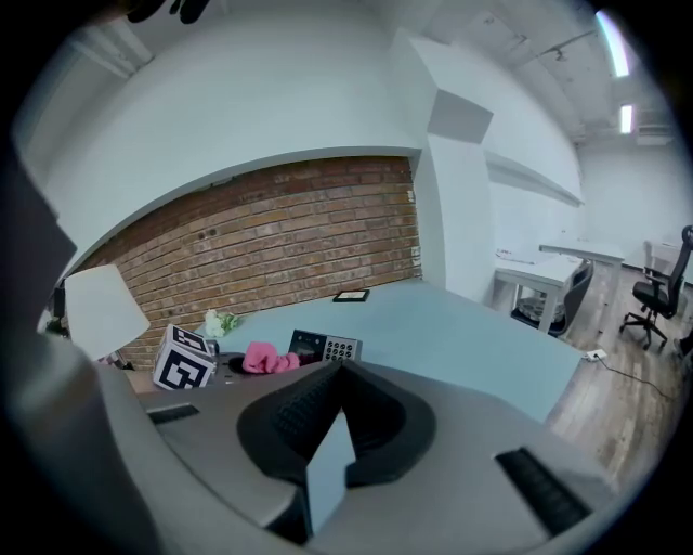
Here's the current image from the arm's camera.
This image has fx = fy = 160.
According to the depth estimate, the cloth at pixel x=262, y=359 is twenty-two centimetres from the camera.
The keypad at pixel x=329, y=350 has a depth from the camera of twenty-eight centimetres.
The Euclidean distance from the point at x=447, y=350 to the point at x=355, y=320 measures thirty centimetres.
